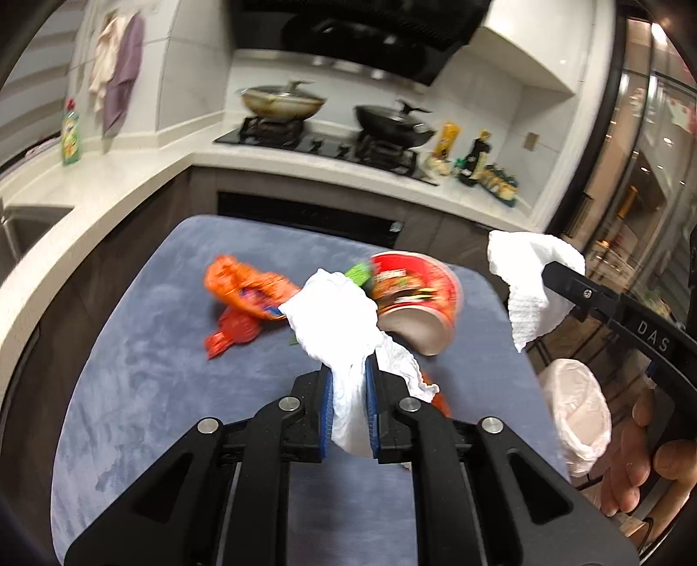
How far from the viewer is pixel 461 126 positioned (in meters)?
1.10

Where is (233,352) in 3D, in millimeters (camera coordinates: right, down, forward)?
(-135, 81, 283)

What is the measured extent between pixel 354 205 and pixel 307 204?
0.451 ft

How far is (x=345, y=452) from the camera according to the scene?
0.758ft

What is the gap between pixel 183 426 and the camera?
198mm

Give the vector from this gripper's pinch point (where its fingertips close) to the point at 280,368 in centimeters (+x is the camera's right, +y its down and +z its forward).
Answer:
(-7.8, 6.3, 15.7)

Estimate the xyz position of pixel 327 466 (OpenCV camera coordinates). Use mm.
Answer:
(-21, 178, 216)

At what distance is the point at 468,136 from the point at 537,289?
52.69 inches

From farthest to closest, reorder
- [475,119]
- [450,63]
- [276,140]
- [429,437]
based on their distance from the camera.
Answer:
[475,119], [450,63], [276,140], [429,437]

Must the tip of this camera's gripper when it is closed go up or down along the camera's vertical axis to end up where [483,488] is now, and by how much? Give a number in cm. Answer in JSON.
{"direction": "down", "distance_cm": 1.7}

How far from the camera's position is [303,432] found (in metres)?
0.07

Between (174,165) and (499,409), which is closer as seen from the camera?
(499,409)

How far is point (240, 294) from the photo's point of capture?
0.944ft

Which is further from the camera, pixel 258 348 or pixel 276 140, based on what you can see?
pixel 276 140

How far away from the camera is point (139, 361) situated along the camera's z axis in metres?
0.23

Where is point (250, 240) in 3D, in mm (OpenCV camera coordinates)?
(-176, -76, 451)

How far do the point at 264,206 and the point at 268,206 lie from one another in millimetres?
14

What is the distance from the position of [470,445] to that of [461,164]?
1.21 meters

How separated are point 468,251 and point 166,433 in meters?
0.97

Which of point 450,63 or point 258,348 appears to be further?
point 450,63

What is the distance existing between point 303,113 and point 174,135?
0.44 m

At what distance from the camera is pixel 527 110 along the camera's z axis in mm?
927

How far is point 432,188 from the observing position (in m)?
0.80

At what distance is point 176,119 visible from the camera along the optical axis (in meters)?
0.62

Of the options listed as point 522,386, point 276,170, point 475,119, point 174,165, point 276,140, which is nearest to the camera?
point 522,386

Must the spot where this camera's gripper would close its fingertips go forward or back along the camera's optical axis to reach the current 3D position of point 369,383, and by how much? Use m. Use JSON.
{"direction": "back", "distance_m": 0.038}

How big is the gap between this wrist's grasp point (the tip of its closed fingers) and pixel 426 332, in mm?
218
